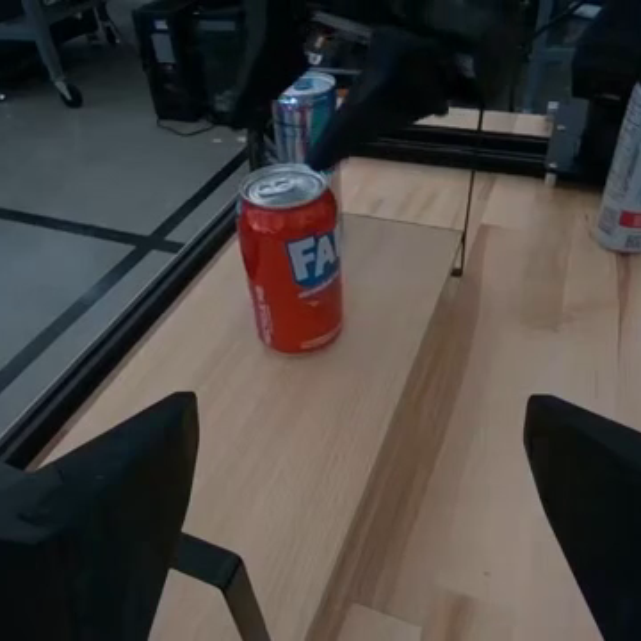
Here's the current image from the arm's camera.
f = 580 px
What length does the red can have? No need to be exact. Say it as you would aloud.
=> thirteen centimetres
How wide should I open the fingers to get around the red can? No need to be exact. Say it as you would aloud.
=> six centimetres
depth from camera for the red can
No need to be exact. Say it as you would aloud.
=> thirty-six centimetres
